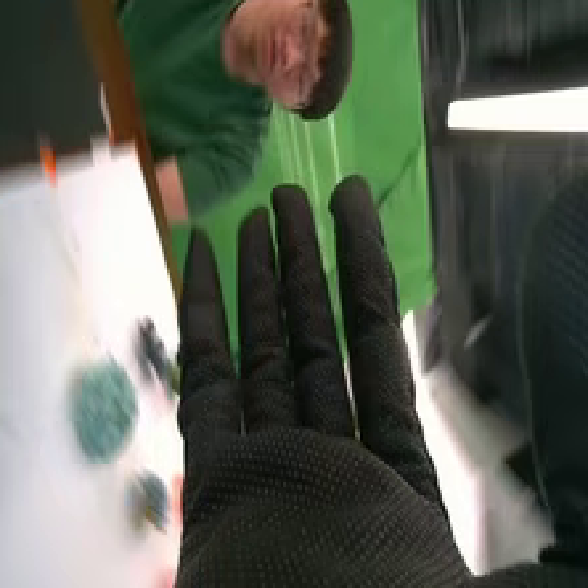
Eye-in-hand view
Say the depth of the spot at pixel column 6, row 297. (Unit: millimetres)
181 mm

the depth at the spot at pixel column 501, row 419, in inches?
107.3 in

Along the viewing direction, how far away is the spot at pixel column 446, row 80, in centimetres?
214.8 cm

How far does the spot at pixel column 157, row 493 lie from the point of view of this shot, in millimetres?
273 mm

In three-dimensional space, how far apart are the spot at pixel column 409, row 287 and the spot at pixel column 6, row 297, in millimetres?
1478 mm

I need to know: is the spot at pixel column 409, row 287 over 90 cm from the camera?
yes

